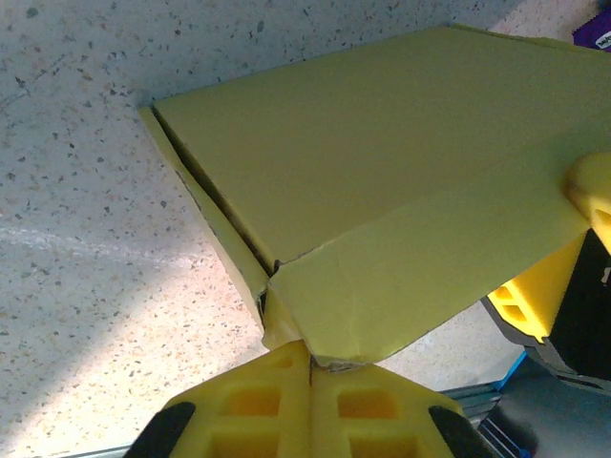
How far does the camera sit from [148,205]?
7.83 inches

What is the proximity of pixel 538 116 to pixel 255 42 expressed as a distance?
0.440ft

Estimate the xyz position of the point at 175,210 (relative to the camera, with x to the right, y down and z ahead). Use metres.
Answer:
(-0.073, -0.010, 0.208)

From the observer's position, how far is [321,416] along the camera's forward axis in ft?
0.198

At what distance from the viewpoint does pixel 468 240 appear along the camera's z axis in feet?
0.321

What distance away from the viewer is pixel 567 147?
12.0cm

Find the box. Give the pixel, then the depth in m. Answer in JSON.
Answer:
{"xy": [382, 182], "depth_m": 0.106}

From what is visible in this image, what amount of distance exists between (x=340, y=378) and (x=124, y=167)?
6.26 inches

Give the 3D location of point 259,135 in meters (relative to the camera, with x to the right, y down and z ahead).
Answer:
(-0.017, -0.035, 0.137)

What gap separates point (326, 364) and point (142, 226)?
159 millimetres

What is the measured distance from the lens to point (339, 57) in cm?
20.0

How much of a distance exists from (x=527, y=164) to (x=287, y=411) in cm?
10.1

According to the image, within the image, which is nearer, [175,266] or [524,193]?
[524,193]

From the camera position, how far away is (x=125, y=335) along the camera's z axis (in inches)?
9.03

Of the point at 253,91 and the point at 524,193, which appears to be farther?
the point at 253,91

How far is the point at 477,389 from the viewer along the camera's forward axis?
659mm

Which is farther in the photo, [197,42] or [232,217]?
[197,42]

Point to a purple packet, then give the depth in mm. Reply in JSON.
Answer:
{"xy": [597, 32], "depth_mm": 305}

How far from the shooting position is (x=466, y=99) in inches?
5.64
